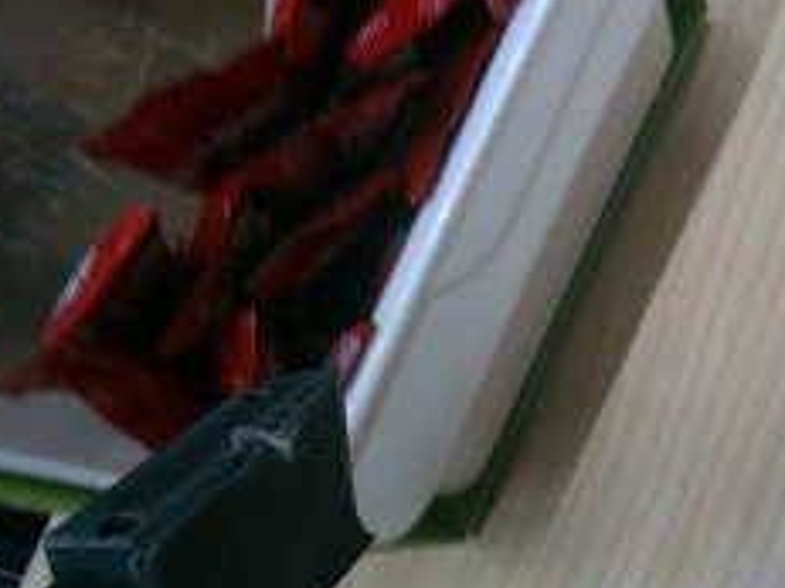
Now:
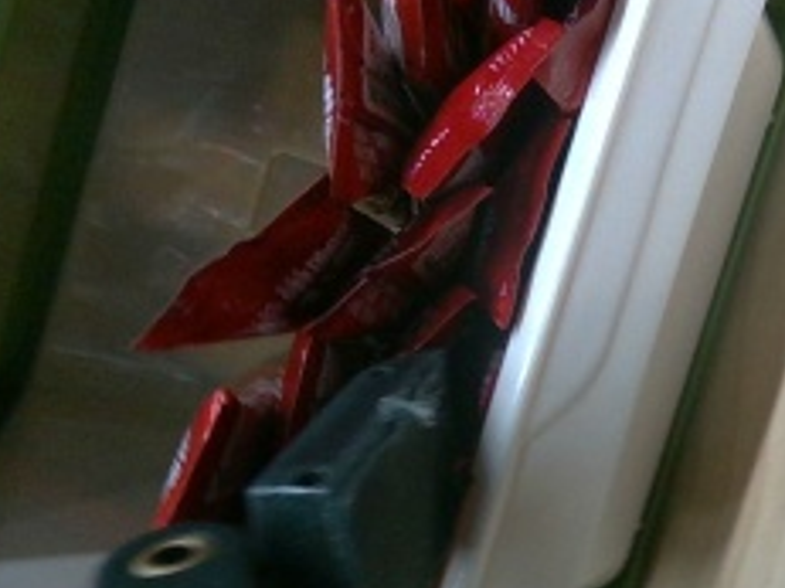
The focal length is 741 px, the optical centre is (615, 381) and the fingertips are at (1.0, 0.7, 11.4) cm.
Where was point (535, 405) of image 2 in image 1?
[436, 271]
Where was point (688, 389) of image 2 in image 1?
[560, 313]
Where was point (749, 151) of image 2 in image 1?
[637, 114]
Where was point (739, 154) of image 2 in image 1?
[629, 112]
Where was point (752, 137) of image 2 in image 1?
[641, 103]
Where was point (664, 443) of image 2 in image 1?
[534, 358]
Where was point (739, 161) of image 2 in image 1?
[628, 118]
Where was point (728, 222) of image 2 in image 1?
[613, 170]
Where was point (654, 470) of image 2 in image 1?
[521, 383]
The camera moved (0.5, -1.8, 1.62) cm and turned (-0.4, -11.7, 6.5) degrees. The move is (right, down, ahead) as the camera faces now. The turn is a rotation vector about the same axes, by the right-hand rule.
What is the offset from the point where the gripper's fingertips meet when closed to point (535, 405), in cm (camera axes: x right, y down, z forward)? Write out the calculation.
Match in image 1: (436, 271)
Lens distortion: small
Corrected for the turn = (436, 271) rotated by (0.4, 11.7, -6.5) degrees = (579, 281)
Shift in y = 281 - 405 = -124 px
Pixels from centre = 281 - 381 = -100 px
Depth = (focal length · move down - pixels from centre · move ahead) / shift = (741 · (-1.8) - (-100) · 1.62) / (-124) = (-1333.8 - (-162)) / (-124) = -1171.8 / (-124) = 9.4 cm
Right of the camera = (x - centre x) · depth / focal length = (535 - 615) · 9.4 / 741 = -1.0 cm
Down from the camera = (y - centre y) · depth / focal length = (405 - 381) · 9.4 / 741 = 0.3 cm
Offset = (right, down, depth) - fingertips = (-1.0, 0.3, 9.4) - (1.0, 0.7, 11.4) = (-2.0, -0.4, -2.0) cm
Would the fingertips close on that exact spot? yes
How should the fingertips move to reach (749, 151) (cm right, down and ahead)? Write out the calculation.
Match in image 1: (637, 114)
Lens distortion: small
Corrected for the turn = (637, 114) rotated by (0.4, 11.7, -6.5) degrees = (759, 92)
Shift in y = 92 - 151 = -59 px
Pixels from centre = 92 - 381 = -289 px
Depth = (focal length · move down - pixels from centre · move ahead) / shift = (741 · (-1.8) - (-289) · 1.62) / (-59) = (-1333.8 - (-468.18)) / (-59) = -865.62 / (-59) = 14.7 cm
Right of the camera = (x - centre x) · depth / focal length = (749 - 615) · 14.7 / 741 = 2.7 cm
Down from the camera = (y - centre y) · depth / focal length = (151 - 381) · 14.7 / 741 = -4.6 cm
Offset = (right, down, depth) - fingertips = (2.7, -4.6, 14.7) - (1.0, 0.7, 11.4) = (1.7, -5.3, 3.3) cm
Would the fingertips close on that exact spot? no
